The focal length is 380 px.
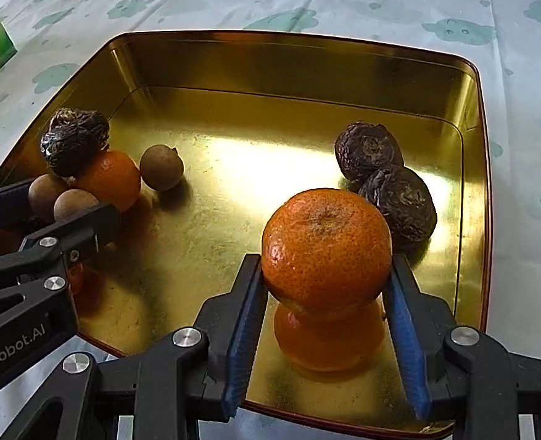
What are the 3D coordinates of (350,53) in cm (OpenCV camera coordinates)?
(4.2, -9.0, 18.9)

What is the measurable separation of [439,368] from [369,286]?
37 mm

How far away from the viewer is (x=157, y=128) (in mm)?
241

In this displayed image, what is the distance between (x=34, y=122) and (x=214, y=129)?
11.5 cm

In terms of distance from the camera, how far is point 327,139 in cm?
21.2

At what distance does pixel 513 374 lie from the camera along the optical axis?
6.1 cm

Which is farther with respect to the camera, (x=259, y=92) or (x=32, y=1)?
(x=32, y=1)

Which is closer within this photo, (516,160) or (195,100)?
(516,160)

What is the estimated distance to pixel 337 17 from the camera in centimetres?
28.6

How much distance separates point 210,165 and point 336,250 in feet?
0.43

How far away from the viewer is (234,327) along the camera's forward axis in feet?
0.29

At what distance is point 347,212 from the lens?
108 mm

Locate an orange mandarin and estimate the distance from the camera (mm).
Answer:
(327, 246), 103 mm

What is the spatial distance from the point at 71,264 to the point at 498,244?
0.19 m

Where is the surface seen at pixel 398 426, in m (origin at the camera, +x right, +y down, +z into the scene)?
(0.047, 0.084, 0.129)

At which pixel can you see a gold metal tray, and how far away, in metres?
(302, 58), 0.204 metres

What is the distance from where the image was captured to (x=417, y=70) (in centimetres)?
18.0

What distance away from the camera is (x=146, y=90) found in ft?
0.87

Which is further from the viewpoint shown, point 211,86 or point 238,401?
point 211,86
